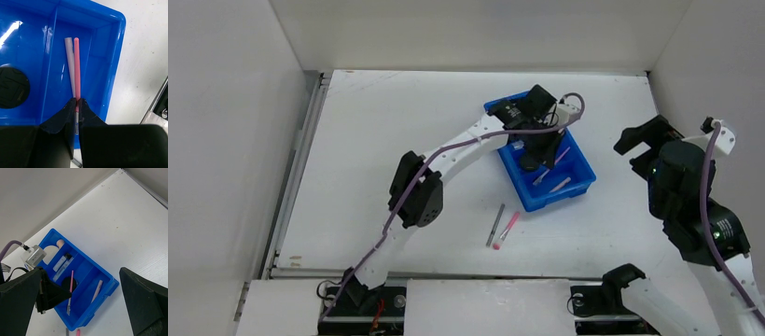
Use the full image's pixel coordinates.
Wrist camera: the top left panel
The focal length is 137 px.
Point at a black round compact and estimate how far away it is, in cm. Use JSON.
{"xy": [5, 87], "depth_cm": 19.2}
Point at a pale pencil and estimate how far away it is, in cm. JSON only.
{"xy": [69, 59], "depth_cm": 23.6}
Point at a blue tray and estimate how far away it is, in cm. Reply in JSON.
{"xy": [116, 52], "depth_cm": 18.9}
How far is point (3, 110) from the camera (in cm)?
22.1
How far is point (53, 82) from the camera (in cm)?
24.3
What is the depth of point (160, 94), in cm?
36.2
